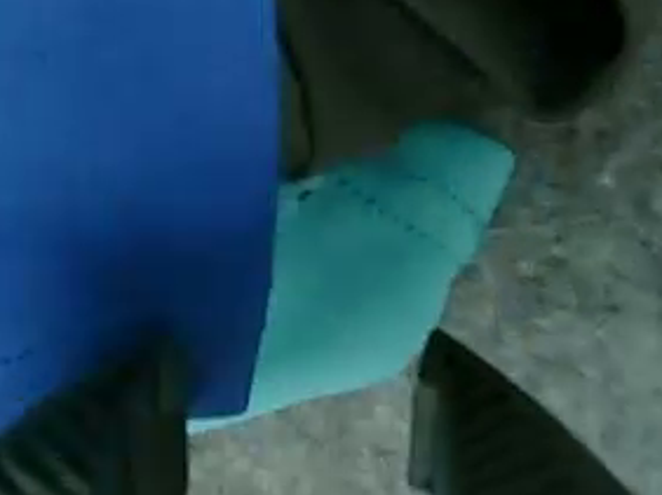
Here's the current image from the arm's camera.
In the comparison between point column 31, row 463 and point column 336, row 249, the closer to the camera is point column 31, row 463.
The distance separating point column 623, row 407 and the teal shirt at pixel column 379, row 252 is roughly 51 mm.
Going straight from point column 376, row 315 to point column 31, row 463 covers 57 mm.
